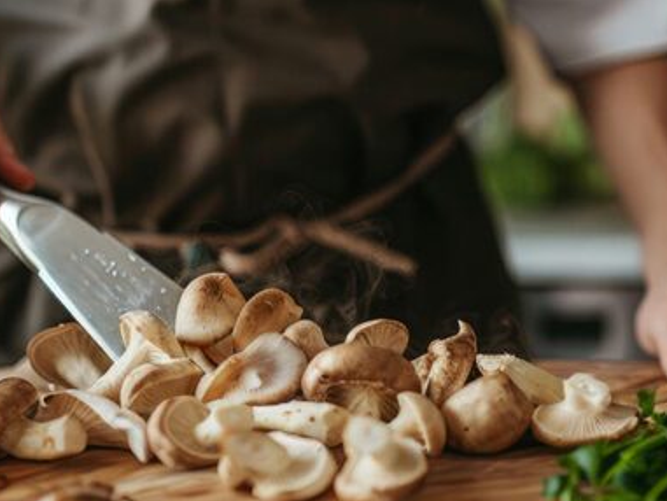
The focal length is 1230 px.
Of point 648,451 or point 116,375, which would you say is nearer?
point 648,451

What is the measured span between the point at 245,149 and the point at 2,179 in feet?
1.30

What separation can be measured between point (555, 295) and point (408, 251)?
3.21 ft

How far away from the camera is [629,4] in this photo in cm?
178

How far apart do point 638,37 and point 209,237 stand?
2.24 feet

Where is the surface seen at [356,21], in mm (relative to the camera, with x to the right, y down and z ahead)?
(27, -280, 1522)

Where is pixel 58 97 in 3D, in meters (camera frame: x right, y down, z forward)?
(-0.34, -0.19, 1.50)

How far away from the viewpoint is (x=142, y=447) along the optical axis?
0.94 meters

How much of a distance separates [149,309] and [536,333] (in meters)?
1.52

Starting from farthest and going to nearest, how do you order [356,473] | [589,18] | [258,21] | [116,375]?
1. [589,18]
2. [258,21]
3. [116,375]
4. [356,473]

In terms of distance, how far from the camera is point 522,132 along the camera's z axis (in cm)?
313

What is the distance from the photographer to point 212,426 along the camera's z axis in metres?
0.91

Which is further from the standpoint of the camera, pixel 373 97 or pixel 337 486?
pixel 373 97

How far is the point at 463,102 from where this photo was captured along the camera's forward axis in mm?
1614

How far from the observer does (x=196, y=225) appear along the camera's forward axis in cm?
153

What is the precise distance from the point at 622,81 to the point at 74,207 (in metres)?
0.79

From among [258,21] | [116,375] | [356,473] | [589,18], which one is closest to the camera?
[356,473]

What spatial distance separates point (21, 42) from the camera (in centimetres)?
149

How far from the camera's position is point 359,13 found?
1527mm

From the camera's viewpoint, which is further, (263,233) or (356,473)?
(263,233)

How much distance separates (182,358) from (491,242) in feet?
2.40

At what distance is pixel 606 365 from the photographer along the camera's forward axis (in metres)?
1.30

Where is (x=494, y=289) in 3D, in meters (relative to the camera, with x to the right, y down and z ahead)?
(0.22, 0.05, 1.67)
